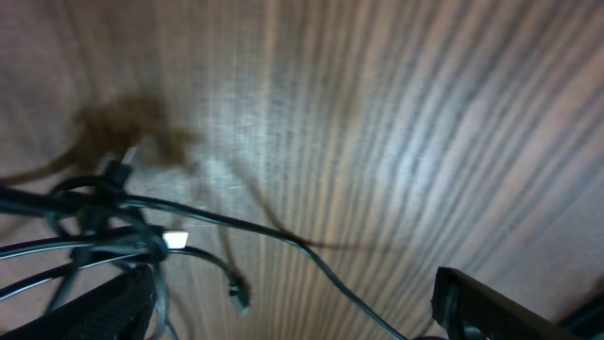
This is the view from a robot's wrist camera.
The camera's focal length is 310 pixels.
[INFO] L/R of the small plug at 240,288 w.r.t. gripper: Left.
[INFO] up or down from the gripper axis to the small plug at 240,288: Down.
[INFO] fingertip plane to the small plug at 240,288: 2.2 in.
